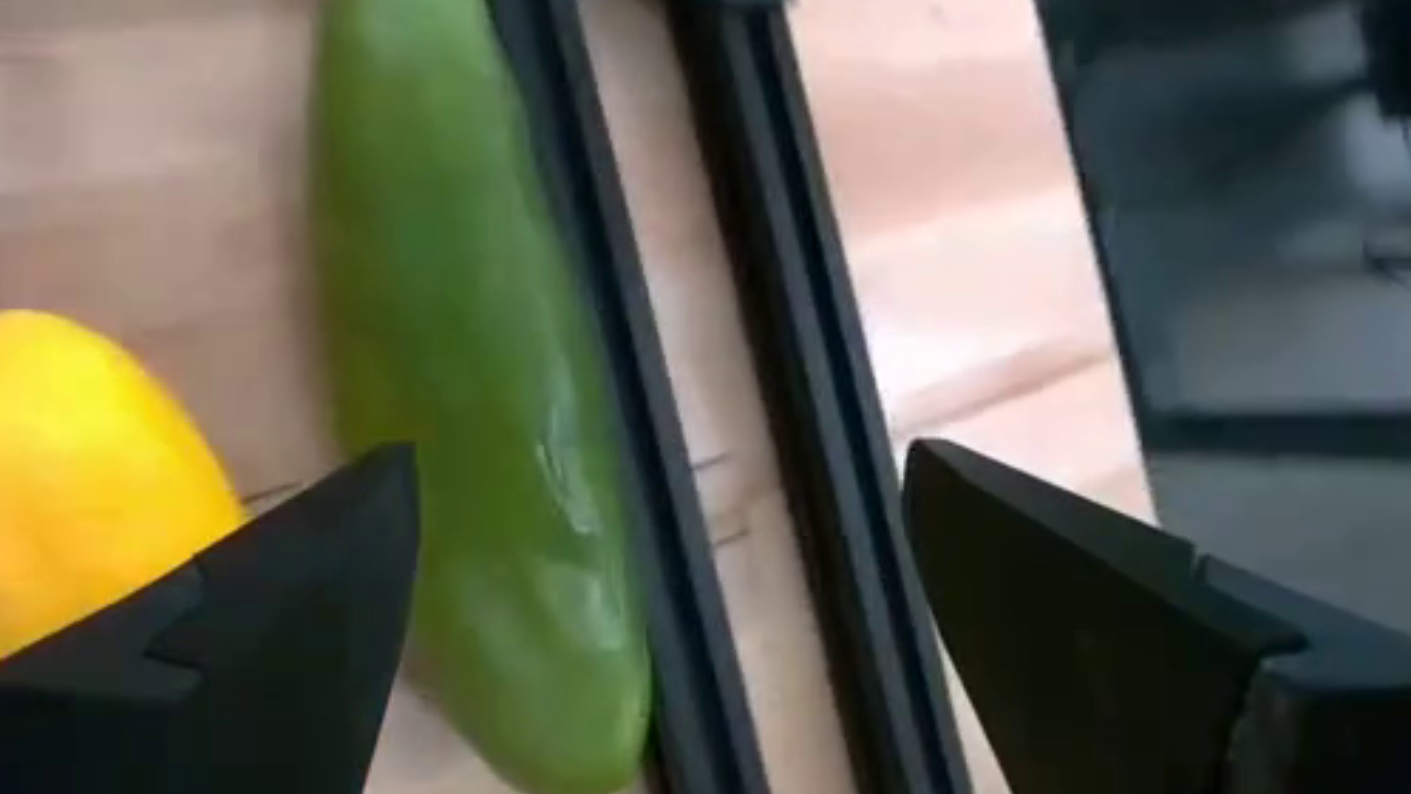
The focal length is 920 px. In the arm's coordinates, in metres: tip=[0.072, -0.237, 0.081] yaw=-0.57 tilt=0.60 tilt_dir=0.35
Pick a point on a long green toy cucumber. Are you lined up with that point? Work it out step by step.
Long green toy cucumber: at (463, 321)
Spot straight below the gripper: (523, 463)
Error right in the image ≈ -0.011 m
Error up in the image ≈ 0.025 m
Image right, in the arm's axes = (cos(yaw), sin(yaw)) = (cos(-0.57), sin(-0.57)) = (0.842, -0.540)
Image up, in the arm's axes = (-sin(yaw), cos(yaw)) = (0.540, 0.842)
Move = error right × image right + error up × image up = -0.011 × (0.842, -0.540) + 0.025 × (0.540, 0.842) = (0.004, 0.027) m
Target = tip + move = (0.072, -0.237) + (0.004, 0.027) = (0.076, -0.210) m
Length of the move = √(0.004² + 0.027²) = 0.027 m
Lined up (within 0.02 m)? 0.027 ≥ 0.02, so no
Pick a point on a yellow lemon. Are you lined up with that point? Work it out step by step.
Yellow lemon: at (26, 477)
Spot straight below the gripper: (523, 463)
Error right in the image ≈ -0.075 m
Error up in the image ≈ -0.001 m
Image right, in the arm's axes = (cos(yaw), sin(yaw)) = (cos(-0.57), sin(-0.57)) = (0.842, -0.540)
Image up, in the arm's axes = (-sin(yaw), cos(yaw)) = (0.540, 0.842)
Move = error right × image right + error up × image up = -0.075 × (0.842, -0.540) + (-0.001) × (0.540, 0.842) = (-0.064, 0.040) m
Target = tip + move = (0.072, -0.237) + (-0.064, 0.040) = (0.008, -0.197) m
Length of the move = √((-0.064)² + 0.040²) = 0.075 m
Lined up (within 0.02 m)? 0.075 ≥ 0.02, so no
